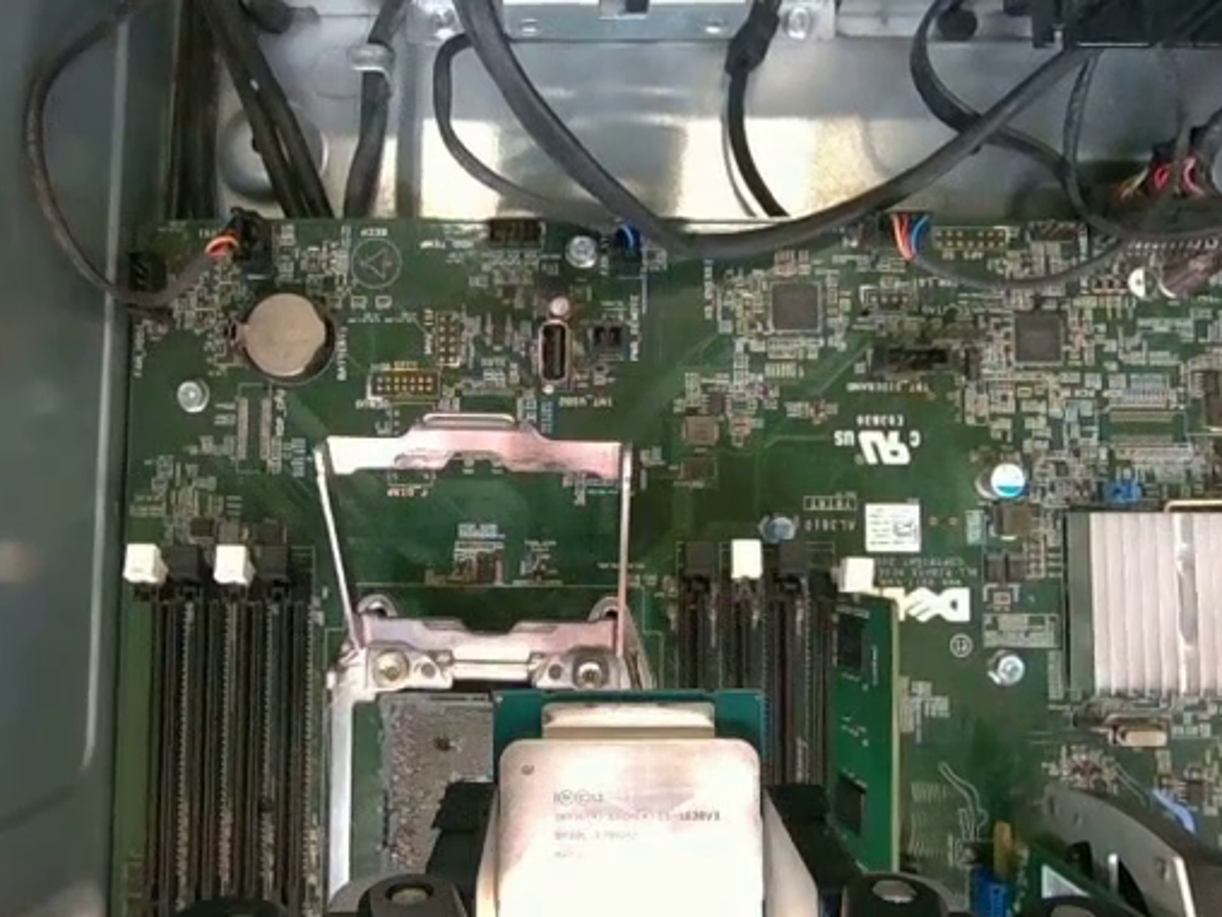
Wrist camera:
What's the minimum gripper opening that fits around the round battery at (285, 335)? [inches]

0.9 inches

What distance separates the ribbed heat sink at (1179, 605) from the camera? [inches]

8.3 inches

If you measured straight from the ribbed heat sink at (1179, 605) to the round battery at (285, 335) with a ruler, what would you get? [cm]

21.3 centimeters

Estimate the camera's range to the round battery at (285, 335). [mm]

227 millimeters

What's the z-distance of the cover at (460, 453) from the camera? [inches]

9.0 inches

